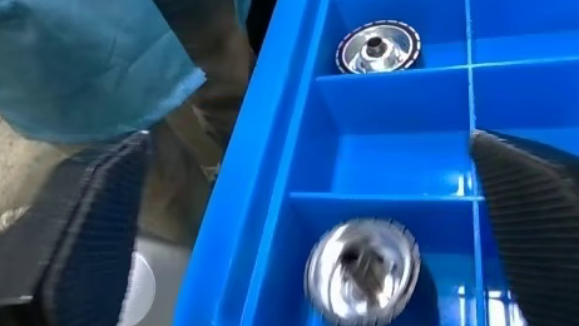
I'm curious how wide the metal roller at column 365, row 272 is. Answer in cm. 3.5
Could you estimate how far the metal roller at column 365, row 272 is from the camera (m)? 0.142
